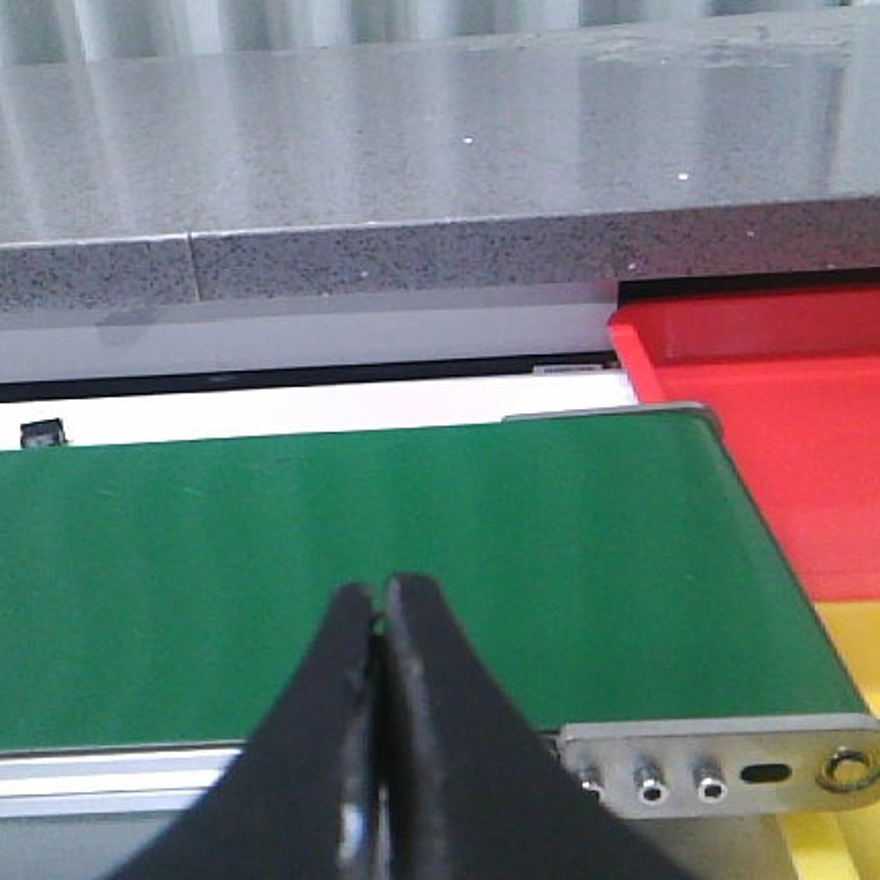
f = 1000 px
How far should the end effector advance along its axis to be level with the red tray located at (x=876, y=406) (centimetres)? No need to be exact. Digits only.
36
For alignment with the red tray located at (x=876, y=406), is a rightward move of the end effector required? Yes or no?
Yes
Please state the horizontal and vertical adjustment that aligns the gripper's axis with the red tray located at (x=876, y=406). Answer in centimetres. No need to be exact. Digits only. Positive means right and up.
[24, -11]
